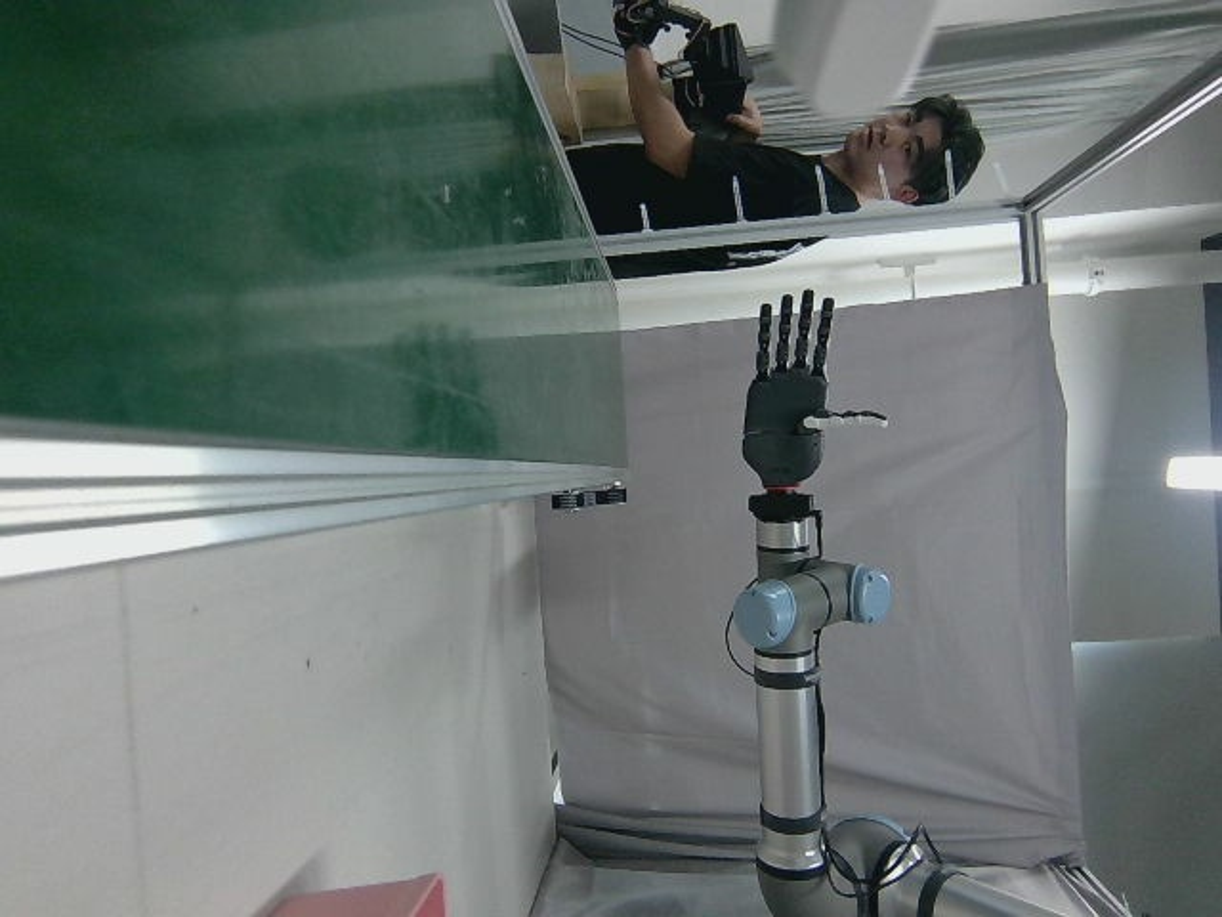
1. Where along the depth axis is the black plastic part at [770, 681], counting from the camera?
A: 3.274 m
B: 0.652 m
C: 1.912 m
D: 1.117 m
D
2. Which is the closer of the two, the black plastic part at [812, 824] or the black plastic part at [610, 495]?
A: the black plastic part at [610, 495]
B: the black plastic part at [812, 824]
B
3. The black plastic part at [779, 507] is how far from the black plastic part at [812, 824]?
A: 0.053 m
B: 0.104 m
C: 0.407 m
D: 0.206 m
C
